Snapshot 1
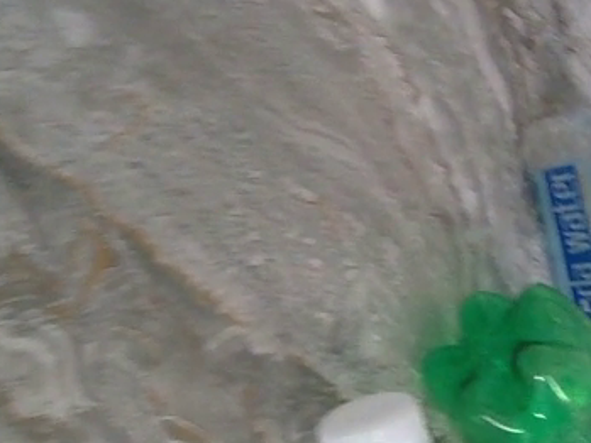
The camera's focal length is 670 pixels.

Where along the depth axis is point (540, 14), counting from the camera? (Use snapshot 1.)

Looks like 32.3 centimeters.

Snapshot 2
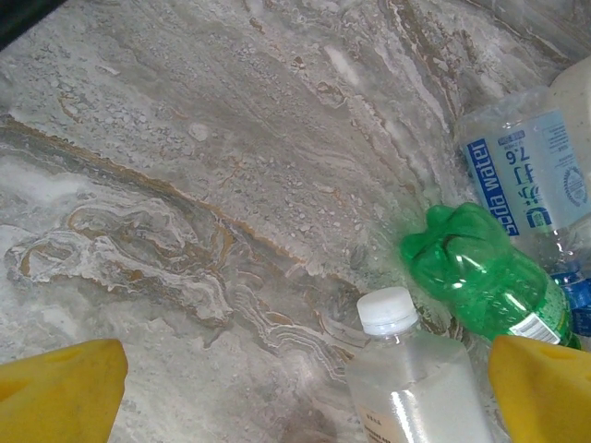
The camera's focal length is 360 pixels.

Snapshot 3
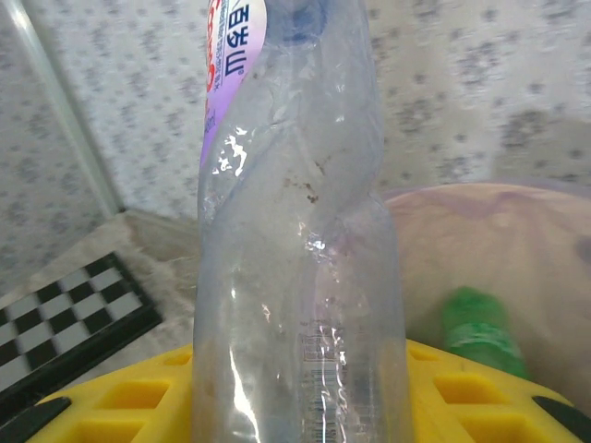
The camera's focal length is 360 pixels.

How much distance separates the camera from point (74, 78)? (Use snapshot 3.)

Approximately 68.4 centimeters.

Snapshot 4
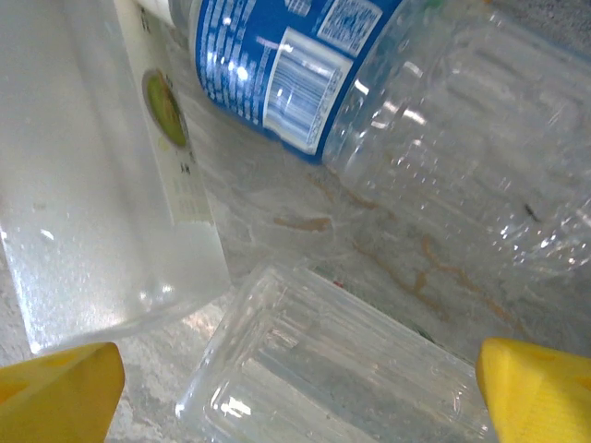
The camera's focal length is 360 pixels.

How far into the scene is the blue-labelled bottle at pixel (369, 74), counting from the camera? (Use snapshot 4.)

Roughly 8.7 centimeters.

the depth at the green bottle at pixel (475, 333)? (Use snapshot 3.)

30.4 centimeters.

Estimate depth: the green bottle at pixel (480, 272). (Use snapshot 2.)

The depth is 20.1 centimeters.

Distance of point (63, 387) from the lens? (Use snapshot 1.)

That's 17.1 centimeters.

